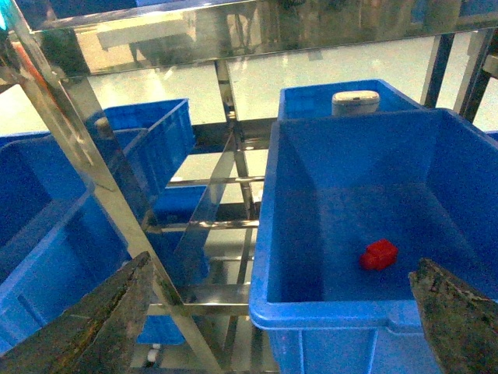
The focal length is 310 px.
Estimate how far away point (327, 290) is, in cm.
49.5
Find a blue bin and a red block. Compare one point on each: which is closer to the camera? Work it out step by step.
Blue bin: at (308, 101), depth ≈ 103.5 cm
Red block: at (381, 255), depth ≈ 48.5 cm
Comparison: 48.5 < 103.5
Closer: red block
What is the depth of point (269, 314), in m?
0.27
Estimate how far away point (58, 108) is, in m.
0.28
